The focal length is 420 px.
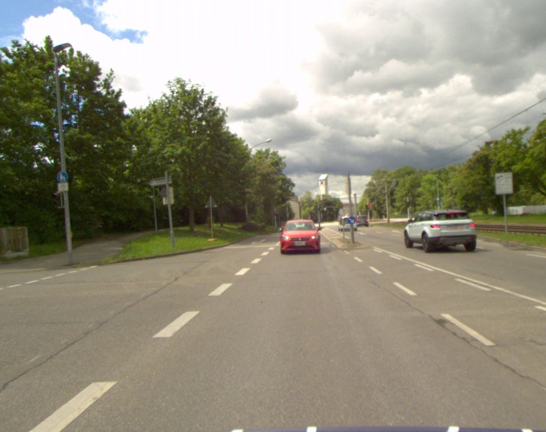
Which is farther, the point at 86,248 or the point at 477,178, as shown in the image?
the point at 477,178

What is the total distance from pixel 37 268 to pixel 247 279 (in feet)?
31.6

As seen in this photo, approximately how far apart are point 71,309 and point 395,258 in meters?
10.5

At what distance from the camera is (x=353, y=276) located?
11.2 m

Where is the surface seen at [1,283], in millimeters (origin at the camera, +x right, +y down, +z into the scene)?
(-8129, 2035, 13579)

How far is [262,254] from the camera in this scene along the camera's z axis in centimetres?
1923

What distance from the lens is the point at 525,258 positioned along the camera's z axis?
13132 mm

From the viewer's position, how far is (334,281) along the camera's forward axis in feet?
35.4

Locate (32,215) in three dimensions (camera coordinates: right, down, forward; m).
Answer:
(-12.93, -0.01, 24.26)

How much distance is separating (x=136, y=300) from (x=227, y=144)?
24.3m

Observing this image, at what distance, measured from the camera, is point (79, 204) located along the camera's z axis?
97.0 feet

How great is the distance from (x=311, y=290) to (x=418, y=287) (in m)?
2.41

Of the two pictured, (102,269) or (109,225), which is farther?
(109,225)

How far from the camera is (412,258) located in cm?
1481

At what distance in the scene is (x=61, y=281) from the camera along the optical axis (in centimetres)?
1346

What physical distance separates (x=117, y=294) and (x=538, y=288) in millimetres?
9499

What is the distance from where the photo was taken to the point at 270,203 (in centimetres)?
4858

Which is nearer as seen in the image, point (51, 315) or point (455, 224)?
point (51, 315)

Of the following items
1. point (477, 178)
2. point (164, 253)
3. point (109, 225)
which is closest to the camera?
point (164, 253)

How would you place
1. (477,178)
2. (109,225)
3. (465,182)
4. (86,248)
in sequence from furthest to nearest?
(465,182)
(477,178)
(109,225)
(86,248)

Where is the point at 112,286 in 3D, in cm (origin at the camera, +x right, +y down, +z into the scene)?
(-432, 193, 1195)

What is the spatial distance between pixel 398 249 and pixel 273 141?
28797 millimetres

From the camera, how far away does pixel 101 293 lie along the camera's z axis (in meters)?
10.7
